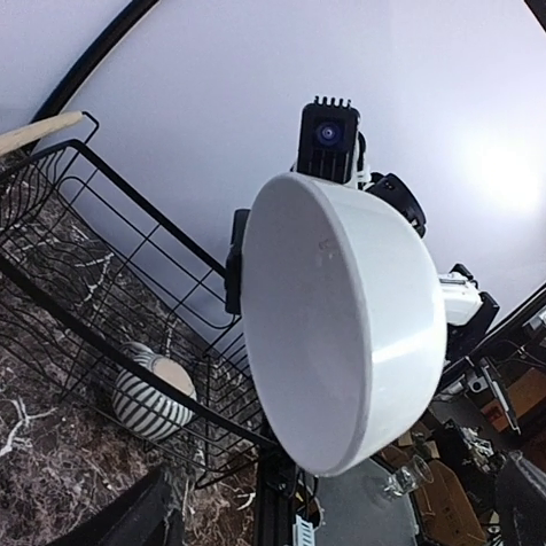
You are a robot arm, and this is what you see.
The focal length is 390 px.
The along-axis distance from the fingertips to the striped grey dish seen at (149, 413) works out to 0.219 m.
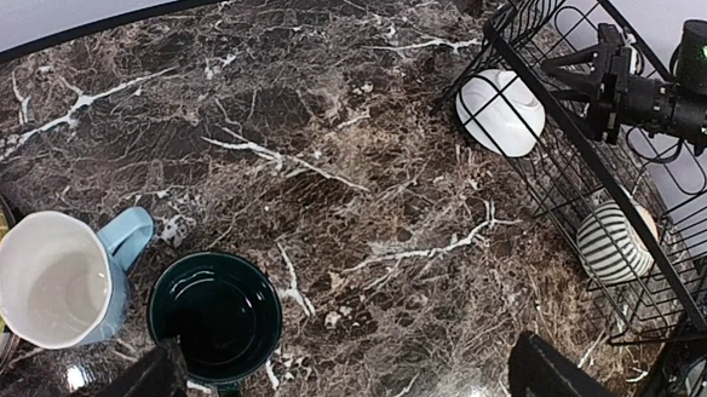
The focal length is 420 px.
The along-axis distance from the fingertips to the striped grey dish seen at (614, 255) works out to 0.234 m.
